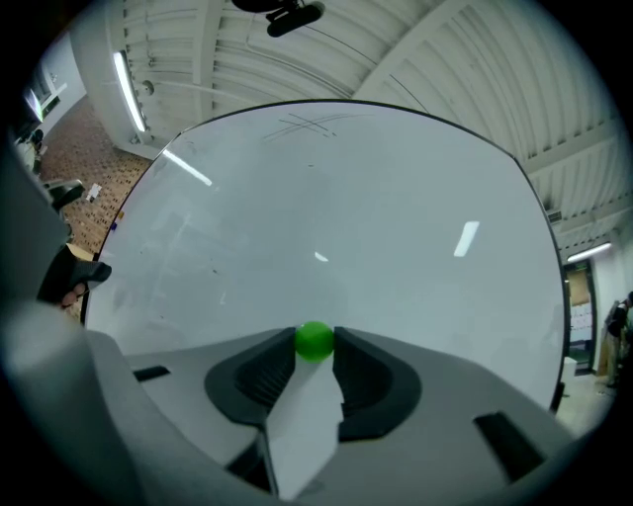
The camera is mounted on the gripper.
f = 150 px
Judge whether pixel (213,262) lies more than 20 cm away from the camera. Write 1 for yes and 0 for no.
0

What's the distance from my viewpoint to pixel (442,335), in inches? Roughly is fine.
4 in.

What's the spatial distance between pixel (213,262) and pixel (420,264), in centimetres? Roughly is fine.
21 cm.

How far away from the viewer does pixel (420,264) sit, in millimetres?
123 mm.

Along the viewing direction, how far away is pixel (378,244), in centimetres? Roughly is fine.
13 cm.

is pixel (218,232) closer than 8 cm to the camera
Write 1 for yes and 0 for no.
0

